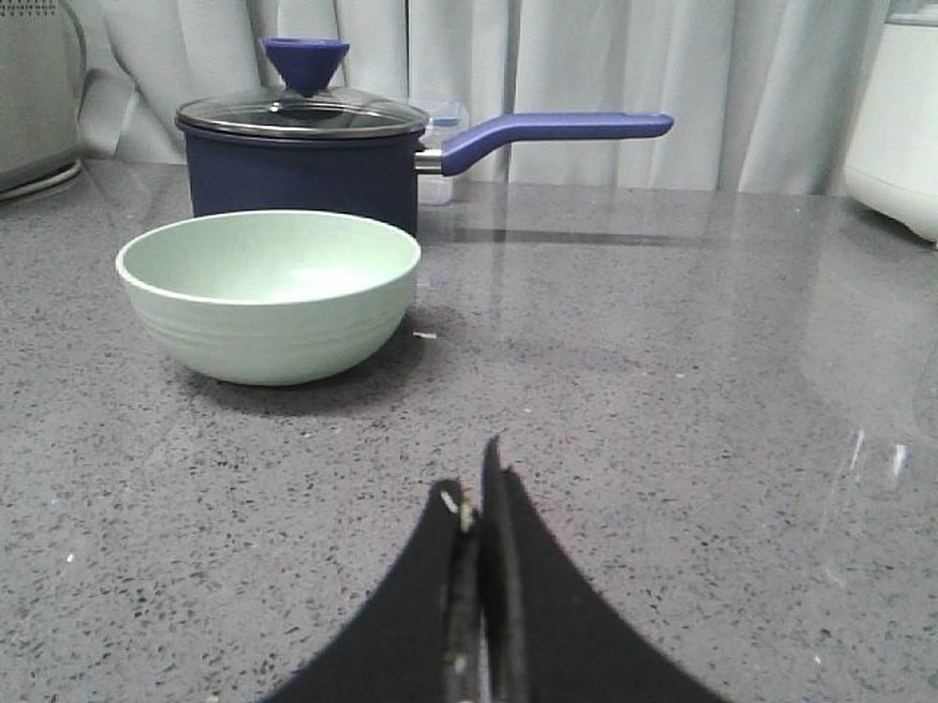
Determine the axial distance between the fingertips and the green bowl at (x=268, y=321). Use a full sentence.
The green bowl at (x=268, y=321) lies ahead of the gripper tips, along the gripper axis, by 16.2 centimetres.
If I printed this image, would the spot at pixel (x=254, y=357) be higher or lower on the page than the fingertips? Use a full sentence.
The spot at pixel (x=254, y=357) is higher in the image.
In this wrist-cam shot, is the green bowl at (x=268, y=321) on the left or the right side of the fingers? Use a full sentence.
Relative to the gripper, the green bowl at (x=268, y=321) is on the left.
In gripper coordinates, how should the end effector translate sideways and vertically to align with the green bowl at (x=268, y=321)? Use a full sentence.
To center the green bowl at (x=268, y=321) on the tool axis, the gripper moves 7.7 centimetres left and 2.0 centimetres down.
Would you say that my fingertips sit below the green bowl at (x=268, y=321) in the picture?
Yes.
